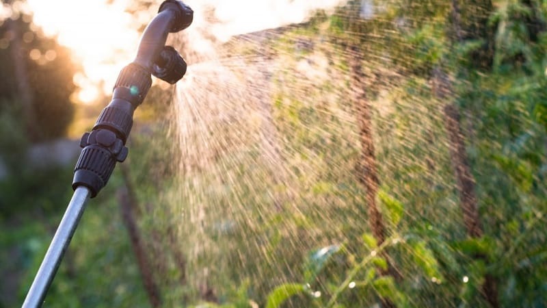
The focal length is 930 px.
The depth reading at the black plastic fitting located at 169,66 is fifty-seven centimetres.
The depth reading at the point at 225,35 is eighty-one centimetres.
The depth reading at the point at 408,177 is sixty-seven centimetres.
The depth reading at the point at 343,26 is sixty-seven centimetres.
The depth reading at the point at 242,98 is seventy-nine centimetres.
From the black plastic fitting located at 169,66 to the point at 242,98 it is twenty-three centimetres.
